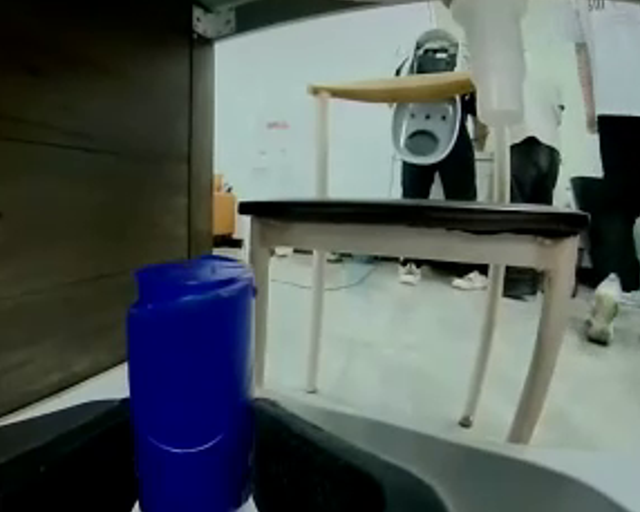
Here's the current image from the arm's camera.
- Seen from the camera, which is farther off, the surface at (381, 121) or the table at (412, 222)? Use a full sentence.
- Depth comparison of the surface at (381, 121) and the table at (412, 222): the farther is the surface at (381, 121).
- Which sits closer to the camera, the surface at (34, 206) or the surface at (106, 213), in this frame? Use a full sentence.
- Comparing the surface at (34, 206) with the surface at (106, 213), the nearer to the camera is the surface at (34, 206).
- Tell me the distance from the viewpoint to the surface at (88, 240). Use a full sentence.
- From where the picture was taken, the surface at (88, 240) is about 279 millimeters away.
- What's the distance from my viewpoint to the surface at (130, 117)? Use a full sentence.
- The camera is separated from the surface at (130, 117) by 321 millimeters.
- Would you say the surface at (157, 101) or the surface at (265, 52) is farther from the camera? Use a full sentence.
- For the surface at (157, 101) versus the surface at (265, 52), the deeper object is the surface at (265, 52).
- How far are the surface at (265, 52) and the surface at (88, 240) from each other? Use a full sentence.
- The distance separating the surface at (265, 52) and the surface at (88, 240) is roughly 3050 millimeters.
